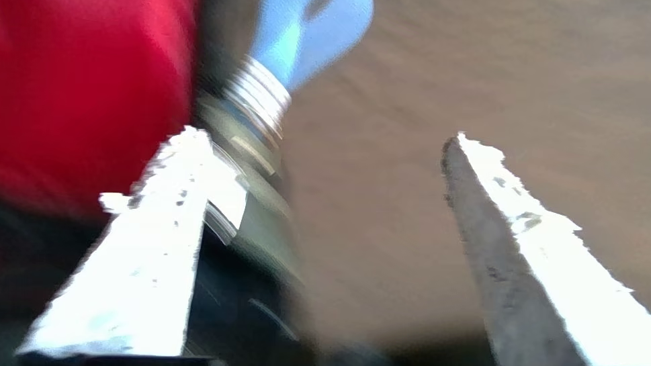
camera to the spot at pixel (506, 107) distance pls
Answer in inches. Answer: 12.2
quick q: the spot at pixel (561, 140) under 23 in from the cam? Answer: Yes
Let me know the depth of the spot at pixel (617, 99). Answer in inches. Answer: 12.9
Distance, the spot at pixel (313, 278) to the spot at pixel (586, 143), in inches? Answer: 10.0
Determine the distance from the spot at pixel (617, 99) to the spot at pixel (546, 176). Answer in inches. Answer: 3.0
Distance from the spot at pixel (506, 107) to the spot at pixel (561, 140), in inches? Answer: 2.7
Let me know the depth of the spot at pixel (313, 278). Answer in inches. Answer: 16.2
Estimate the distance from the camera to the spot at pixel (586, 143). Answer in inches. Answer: 13.9
